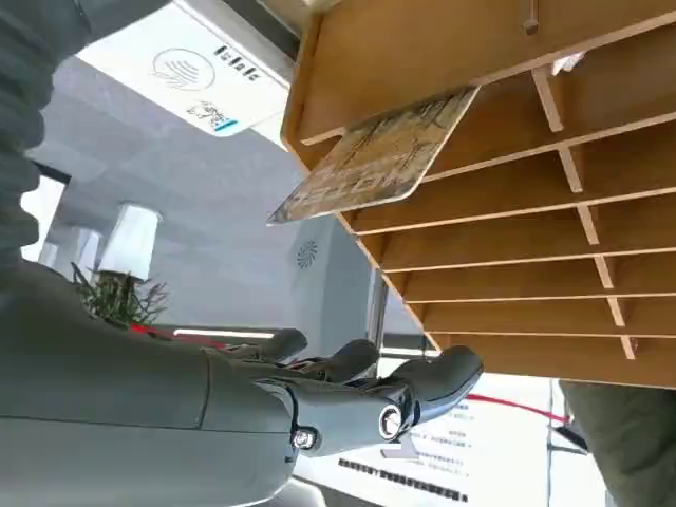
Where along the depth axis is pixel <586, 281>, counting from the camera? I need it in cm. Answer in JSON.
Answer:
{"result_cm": 18.7}
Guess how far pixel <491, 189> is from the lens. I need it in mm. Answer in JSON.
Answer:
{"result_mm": 176}
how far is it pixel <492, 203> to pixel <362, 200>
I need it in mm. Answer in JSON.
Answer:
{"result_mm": 78}
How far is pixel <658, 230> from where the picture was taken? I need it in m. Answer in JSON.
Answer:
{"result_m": 0.156}
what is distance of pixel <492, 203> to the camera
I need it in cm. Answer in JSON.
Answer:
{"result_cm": 17.4}
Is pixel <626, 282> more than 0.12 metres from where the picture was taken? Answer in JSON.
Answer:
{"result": true}
